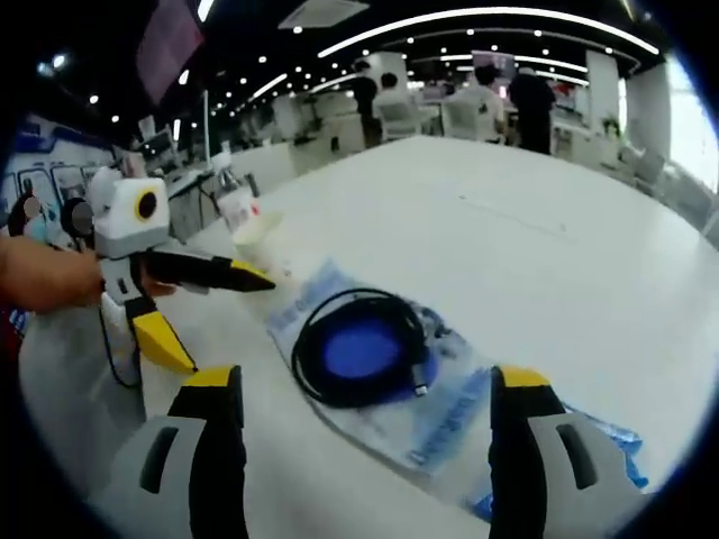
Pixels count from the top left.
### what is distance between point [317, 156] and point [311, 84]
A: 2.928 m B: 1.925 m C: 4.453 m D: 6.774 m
B

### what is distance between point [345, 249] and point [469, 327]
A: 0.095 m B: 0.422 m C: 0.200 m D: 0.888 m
C

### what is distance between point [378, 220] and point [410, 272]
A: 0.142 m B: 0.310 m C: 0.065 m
A

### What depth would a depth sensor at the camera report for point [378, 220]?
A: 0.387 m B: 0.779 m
A

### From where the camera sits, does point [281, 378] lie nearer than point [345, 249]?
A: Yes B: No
A

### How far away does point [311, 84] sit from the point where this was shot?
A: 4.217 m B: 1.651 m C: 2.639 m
A

